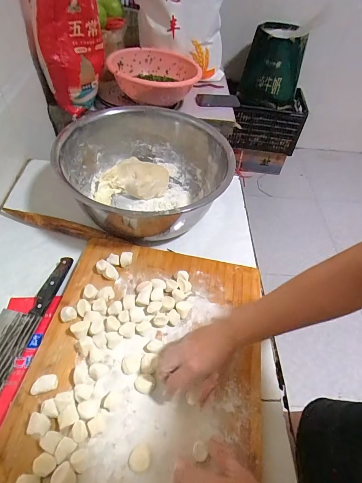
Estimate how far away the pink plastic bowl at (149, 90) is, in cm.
99.1
